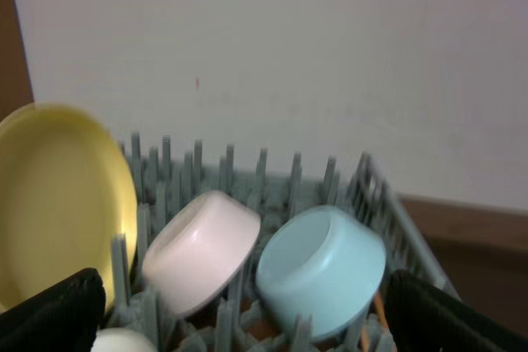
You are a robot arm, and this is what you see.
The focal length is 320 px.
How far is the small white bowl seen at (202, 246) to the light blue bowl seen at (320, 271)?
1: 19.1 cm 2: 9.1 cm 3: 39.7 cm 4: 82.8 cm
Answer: 2
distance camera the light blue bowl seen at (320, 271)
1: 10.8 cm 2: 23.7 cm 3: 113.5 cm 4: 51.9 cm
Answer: 2
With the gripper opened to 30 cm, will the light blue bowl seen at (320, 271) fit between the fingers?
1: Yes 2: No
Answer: 1
